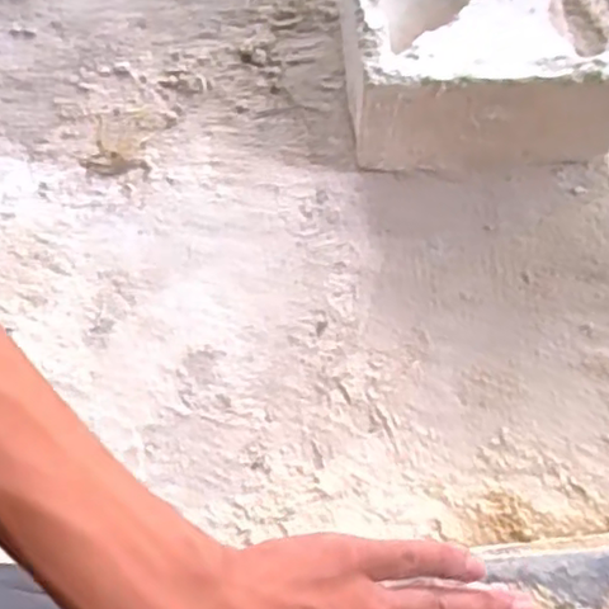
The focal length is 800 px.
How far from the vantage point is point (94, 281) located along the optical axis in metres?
0.569

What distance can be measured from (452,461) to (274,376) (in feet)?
0.431

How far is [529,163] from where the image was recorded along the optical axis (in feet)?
2.035

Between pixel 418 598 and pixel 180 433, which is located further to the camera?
pixel 180 433

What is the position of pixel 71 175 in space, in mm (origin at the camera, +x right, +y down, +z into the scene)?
(-175, -97, 607)

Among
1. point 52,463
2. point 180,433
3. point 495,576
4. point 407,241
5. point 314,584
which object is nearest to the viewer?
point 52,463

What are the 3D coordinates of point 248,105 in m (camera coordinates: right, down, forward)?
(-0.046, -0.161, 0.644)

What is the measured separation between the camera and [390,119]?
22.13 inches

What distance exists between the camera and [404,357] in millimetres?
554

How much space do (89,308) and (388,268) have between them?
212mm

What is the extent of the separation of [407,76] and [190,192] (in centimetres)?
18.4

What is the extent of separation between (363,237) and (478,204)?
9.5cm

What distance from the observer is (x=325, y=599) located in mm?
328

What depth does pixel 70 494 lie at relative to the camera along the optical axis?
11.54 inches

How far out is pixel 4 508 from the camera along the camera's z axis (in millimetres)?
285

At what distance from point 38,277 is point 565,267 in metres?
0.378

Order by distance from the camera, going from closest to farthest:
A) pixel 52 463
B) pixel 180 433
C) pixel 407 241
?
pixel 52 463 → pixel 180 433 → pixel 407 241

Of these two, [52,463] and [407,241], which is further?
[407,241]

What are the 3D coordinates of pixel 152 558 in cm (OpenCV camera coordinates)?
(-5.5, 9.3, 30.0)

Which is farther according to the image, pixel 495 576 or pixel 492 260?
pixel 492 260

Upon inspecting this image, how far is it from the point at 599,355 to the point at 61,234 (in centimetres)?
39.4

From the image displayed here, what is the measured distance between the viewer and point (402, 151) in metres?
0.593

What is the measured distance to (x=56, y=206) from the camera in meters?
0.595
